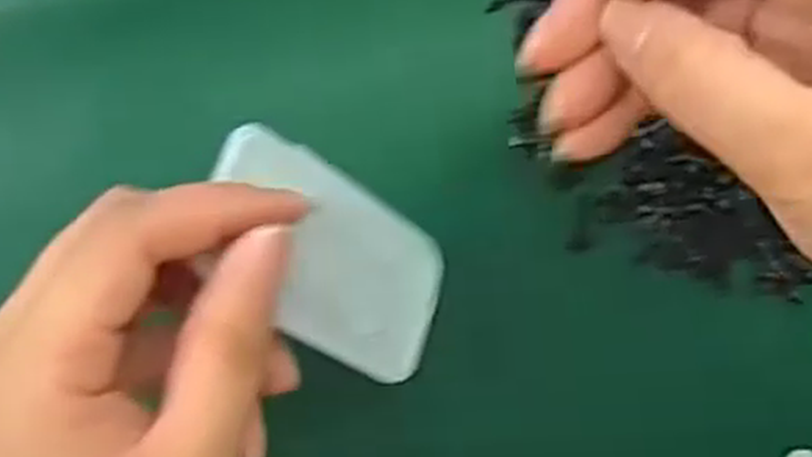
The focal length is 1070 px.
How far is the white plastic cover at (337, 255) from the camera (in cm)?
27.1
